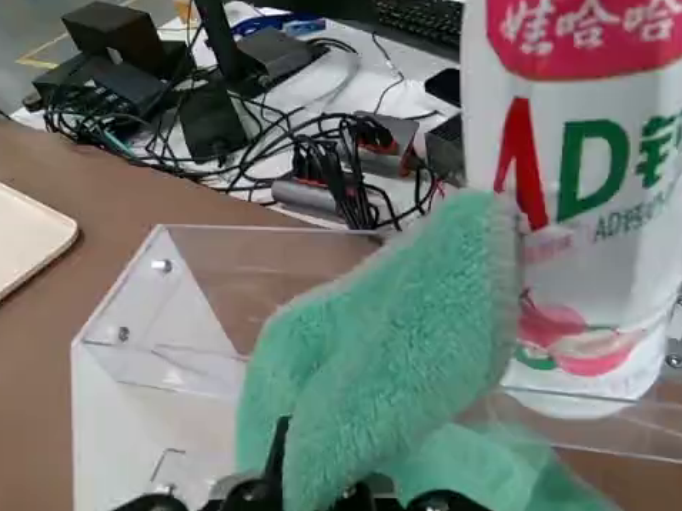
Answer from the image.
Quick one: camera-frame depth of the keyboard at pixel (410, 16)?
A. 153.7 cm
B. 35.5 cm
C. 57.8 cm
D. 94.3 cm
D
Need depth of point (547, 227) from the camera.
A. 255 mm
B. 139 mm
B
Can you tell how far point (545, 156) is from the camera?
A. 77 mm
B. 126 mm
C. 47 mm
B
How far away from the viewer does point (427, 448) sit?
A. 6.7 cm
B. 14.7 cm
B
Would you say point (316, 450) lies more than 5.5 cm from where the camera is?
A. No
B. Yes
B
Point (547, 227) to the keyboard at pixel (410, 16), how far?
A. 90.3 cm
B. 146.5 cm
A
